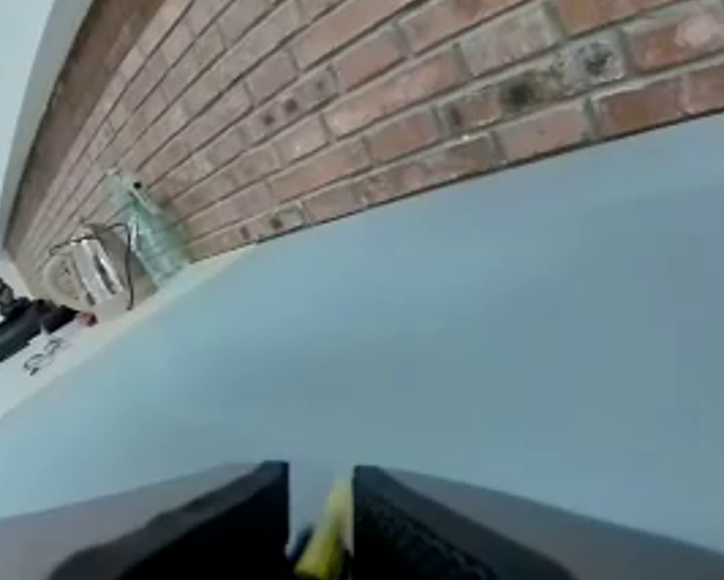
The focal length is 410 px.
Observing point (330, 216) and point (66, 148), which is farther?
point (66, 148)

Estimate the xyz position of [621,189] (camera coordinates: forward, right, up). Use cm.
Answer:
(30.4, 21.0, 7.8)

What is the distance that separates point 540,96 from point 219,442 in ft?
1.547

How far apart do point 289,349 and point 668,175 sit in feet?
1.085

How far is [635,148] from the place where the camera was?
0.365 m

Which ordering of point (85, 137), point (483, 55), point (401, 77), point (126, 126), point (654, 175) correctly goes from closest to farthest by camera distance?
point (654, 175) → point (483, 55) → point (401, 77) → point (126, 126) → point (85, 137)

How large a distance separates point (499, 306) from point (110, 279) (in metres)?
0.813

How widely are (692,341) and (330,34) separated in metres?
0.555

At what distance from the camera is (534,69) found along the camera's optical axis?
0.420m

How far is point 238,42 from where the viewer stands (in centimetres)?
59.8

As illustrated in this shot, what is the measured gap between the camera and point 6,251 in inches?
108.15

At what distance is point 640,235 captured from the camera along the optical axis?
0.793 feet

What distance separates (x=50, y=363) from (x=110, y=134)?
650mm

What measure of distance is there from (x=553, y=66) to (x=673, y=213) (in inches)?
10.10

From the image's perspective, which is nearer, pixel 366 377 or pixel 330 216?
pixel 366 377

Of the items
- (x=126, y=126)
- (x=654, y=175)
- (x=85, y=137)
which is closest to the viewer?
(x=654, y=175)

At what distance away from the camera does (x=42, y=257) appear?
2.034 meters

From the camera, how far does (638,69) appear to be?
0.364 m

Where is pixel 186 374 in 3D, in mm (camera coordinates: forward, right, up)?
(360, -162, -80)

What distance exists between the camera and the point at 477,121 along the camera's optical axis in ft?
1.597

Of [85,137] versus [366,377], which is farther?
[85,137]

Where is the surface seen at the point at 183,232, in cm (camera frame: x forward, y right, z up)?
(98.6, -45.3, 14.5)

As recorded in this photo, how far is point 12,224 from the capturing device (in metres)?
2.171
